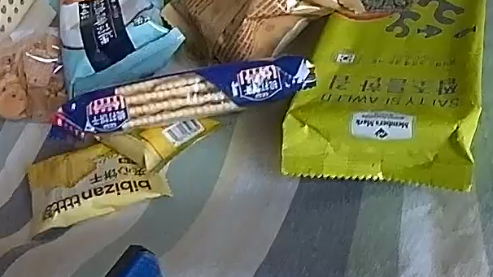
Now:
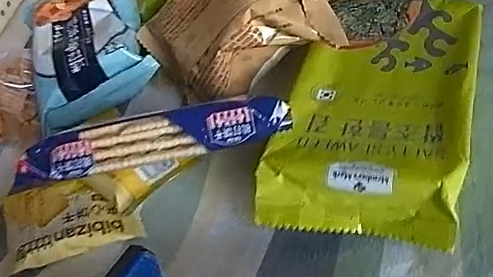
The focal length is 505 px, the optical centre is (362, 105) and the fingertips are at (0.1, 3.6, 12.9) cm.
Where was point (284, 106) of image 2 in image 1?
[308, 65]
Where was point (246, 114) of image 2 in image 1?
[274, 71]
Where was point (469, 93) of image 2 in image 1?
[478, 54]
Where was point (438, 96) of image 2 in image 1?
[449, 56]
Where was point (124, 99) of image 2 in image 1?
[150, 70]
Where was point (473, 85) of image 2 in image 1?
[481, 48]
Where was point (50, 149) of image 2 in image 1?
[86, 104]
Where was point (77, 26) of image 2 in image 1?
[104, 4]
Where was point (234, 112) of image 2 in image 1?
[263, 69]
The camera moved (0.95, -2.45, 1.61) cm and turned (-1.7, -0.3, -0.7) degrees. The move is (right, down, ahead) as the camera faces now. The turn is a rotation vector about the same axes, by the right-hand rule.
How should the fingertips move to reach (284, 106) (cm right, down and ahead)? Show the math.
Same point in image 1: (308, 65)
Lens distortion: small
Corrected for the turn = (308, 65) rotated by (1.7, 0.3, 0.7) degrees = (311, 49)
Shift in y = 49 - 106 = -57 px
Pixels from centre = 49 - 105 = -56 px
Depth = (focal length * move down - pixels from centre * move ahead) / shift = (505 * (-2.45) - (-56) * 1.61) / (-57) = (-1237.25 - (-90.16)) / (-57) = -1147.09 / (-57) = 20.1 cm
Right of the camera = (x - centre x) * depth / focal length = (284 - 362) * 20.1 / 505 = -3.1 cm
Down from the camera = (y - centre y) * depth / focal length = (106 - 105) * 20.1 / 505 = 0.0 cm
Offset = (right, down, depth) - fingertips = (-3.1, 0.0, 20.1) - (0.1, 3.6, 12.9) = (-3.2, -3.6, 7.2) cm
Between the fingers? no
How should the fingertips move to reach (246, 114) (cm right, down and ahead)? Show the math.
Same point in image 1: (274, 71)
Lens distortion: small
Corrected for the turn = (274, 71) rotated by (1.7, 0.3, 0.7) degrees = (277, 55)
Shift in y = 55 - 114 = -59 px
Pixels from centre = 55 - 105 = -50 px
Depth = (focal length * move down - pixels from centre * move ahead) / shift = (505 * (-2.45) - (-50) * 1.61) / (-59) = (-1237.25 - (-80.5)) / (-59) = -1156.75 / (-59) = 19.6 cm
Right of the camera = (x - centre x) * depth / focal length = (246 - 362) * 19.6 / 505 = -4.5 cm
Down from the camera = (y - centre y) * depth / focal length = (114 - 105) * 19.6 / 505 = 0.3 cm
Offset = (right, down, depth) - fingertips = (-4.5, 0.3, 19.6) - (0.1, 3.6, 12.9) = (-4.6, -3.3, 6.7) cm
Between the fingers? no
